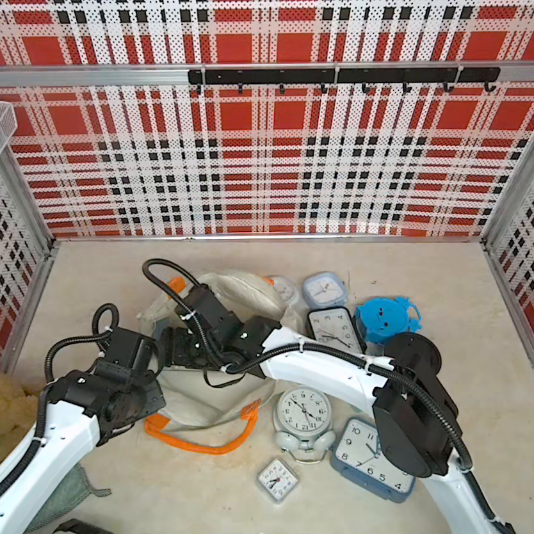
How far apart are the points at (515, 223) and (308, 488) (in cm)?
83.0
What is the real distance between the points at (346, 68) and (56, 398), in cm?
77.4
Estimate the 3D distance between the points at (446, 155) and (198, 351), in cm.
75.1
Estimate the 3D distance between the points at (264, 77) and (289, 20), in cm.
10.4
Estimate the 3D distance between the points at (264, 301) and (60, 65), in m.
0.603
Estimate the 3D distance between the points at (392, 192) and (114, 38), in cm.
72.7
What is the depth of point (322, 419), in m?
0.875
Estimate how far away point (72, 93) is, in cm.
95.2
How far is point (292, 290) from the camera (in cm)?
108.8
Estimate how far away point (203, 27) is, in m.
0.859
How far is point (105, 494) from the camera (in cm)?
82.9
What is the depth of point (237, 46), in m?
0.890
